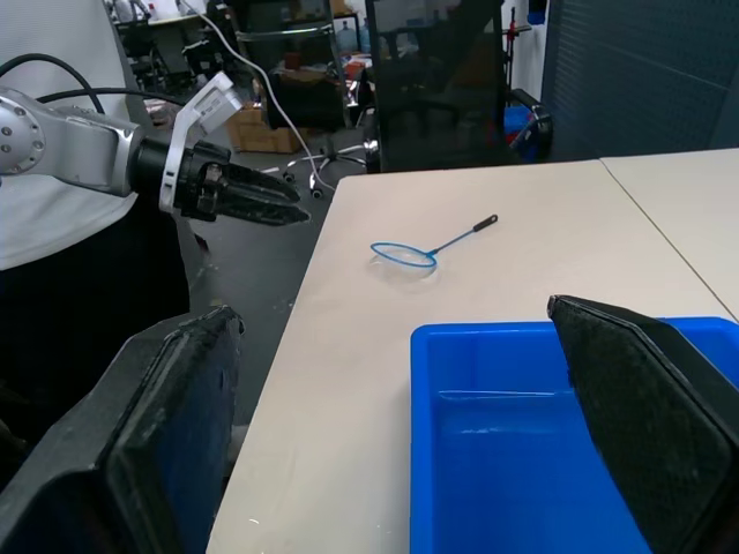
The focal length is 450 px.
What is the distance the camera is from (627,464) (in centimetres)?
7.5

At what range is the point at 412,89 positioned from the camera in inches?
45.55

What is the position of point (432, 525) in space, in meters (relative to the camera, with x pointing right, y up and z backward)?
(0.028, -0.114, -0.202)

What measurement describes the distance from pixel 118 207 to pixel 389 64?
850mm

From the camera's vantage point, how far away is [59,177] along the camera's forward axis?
0.336 m

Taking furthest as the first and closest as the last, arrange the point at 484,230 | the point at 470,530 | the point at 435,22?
the point at 435,22 → the point at 484,230 → the point at 470,530

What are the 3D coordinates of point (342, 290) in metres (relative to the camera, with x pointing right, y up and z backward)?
(-0.028, -0.017, -0.463)

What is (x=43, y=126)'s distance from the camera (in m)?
0.311

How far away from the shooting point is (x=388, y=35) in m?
1.096

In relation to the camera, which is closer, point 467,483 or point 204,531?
point 204,531

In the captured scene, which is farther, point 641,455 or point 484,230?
point 484,230

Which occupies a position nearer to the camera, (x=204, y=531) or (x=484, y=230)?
(x=204, y=531)

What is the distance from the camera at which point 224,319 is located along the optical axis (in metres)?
0.086

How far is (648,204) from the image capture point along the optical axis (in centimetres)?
54.4

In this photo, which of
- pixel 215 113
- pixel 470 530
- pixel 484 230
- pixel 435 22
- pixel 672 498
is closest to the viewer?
pixel 672 498

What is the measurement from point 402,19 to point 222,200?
92.8cm

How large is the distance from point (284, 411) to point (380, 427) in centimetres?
7.7

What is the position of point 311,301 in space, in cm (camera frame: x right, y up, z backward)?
(-5.9, -2.8, -44.9)

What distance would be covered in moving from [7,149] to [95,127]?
0.056 metres

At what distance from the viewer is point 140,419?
0.190 ft

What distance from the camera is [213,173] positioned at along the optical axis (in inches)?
13.94

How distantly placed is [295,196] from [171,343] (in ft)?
1.092

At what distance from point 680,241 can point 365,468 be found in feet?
1.343
